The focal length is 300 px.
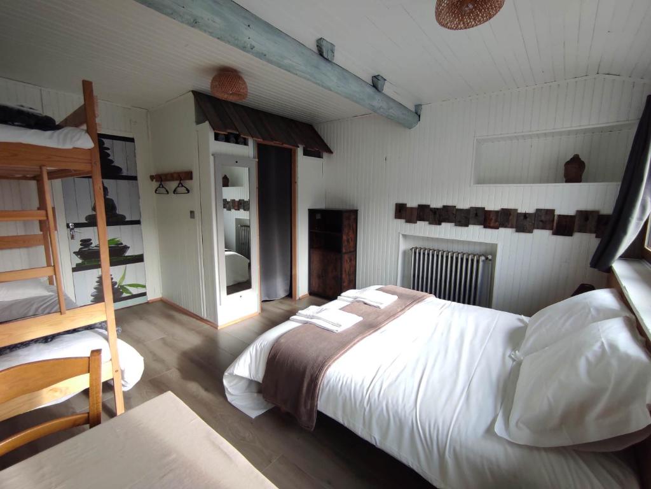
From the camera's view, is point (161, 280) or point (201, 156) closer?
point (201, 156)

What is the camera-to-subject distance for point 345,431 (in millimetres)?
1853

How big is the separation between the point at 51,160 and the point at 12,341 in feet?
2.99

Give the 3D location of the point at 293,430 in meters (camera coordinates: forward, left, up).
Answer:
(1.85, 0.20, -1.14)

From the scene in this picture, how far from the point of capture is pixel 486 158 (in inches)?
127

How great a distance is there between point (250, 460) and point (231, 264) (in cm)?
205

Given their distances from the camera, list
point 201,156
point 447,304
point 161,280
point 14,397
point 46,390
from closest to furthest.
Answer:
point 14,397 → point 46,390 → point 447,304 → point 201,156 → point 161,280

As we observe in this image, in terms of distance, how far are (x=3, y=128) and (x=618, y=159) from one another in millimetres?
4112

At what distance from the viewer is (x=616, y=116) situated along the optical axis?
7.89 ft

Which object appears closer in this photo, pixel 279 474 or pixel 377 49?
pixel 279 474

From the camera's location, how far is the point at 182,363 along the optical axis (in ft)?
8.44

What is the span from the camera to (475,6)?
1.30 meters

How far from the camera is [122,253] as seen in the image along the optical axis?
143 inches

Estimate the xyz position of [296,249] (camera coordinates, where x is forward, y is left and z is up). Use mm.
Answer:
(4086, 390, -64)

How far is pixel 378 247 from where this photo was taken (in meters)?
3.88

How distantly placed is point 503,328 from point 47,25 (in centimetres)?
346

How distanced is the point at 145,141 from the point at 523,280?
176 inches

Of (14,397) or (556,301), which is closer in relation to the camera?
(14,397)

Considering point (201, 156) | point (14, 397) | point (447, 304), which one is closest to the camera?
point (14, 397)

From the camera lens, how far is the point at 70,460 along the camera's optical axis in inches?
34.7

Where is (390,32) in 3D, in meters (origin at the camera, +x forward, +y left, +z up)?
(1.89, -0.40, 1.32)

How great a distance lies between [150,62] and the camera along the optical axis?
232cm

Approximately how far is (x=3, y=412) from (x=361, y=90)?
2834 millimetres
